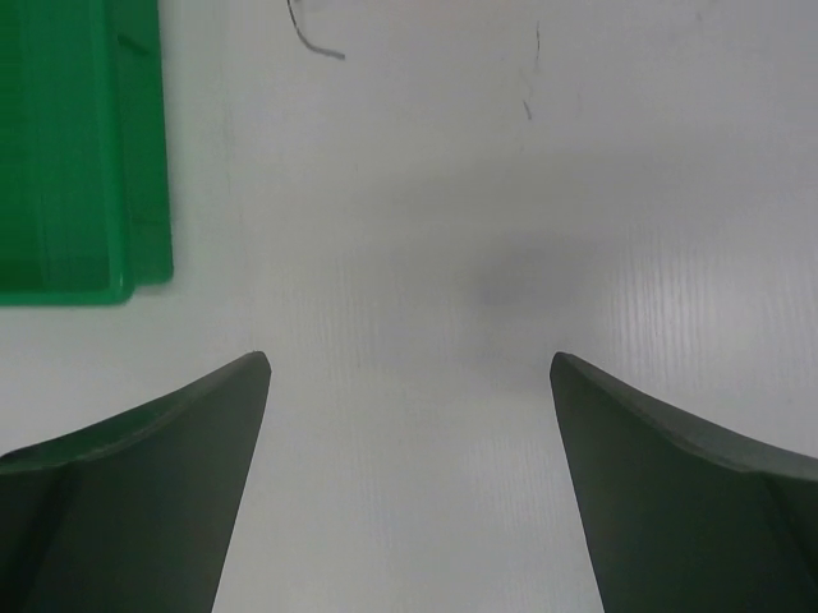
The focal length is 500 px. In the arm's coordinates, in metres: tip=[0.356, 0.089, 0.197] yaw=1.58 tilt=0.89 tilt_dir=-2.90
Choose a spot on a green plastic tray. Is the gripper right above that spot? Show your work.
Green plastic tray: pixel (83, 160)
Where the gripper would land: (494, 324)
Offset right in the image ≈ -0.349 m
Offset up in the image ≈ 0.138 m
Image right, in the arm's axes = (cos(yaw), sin(yaw)) = (cos(1.58), sin(1.58)) = (-0.009, 1.000)
Image up, in the arm's axes = (-sin(yaw), cos(yaw)) = (-1.000, -0.009)
Move = offset right × image right + offset up × image up = -0.349 × (-0.009, 1.000) + 0.138 × (-1.000, -0.009) = (-0.135, -0.350) m
Goal = tip + move = (0.356, 0.089) + (-0.135, -0.350) = (0.221, -0.261) m
Length of the move = √((-0.135)² + (-0.350)²) = 0.375 m
Lined up (within 0.02 m)? 0.375 ≥ 0.02, so no
